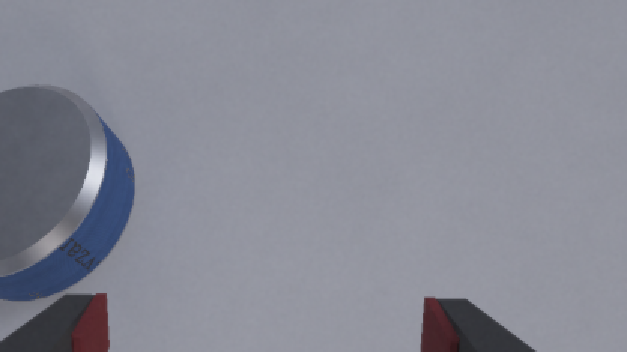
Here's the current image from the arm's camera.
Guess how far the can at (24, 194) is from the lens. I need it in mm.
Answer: About 261 millimetres
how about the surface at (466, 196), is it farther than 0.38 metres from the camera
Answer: No
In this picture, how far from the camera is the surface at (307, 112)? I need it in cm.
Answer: About 29.5 centimetres
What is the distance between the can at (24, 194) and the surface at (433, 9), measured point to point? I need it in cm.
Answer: About 17.9 centimetres
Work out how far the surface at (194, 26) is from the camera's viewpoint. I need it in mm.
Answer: About 330 millimetres
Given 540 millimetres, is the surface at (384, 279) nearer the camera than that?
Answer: Yes
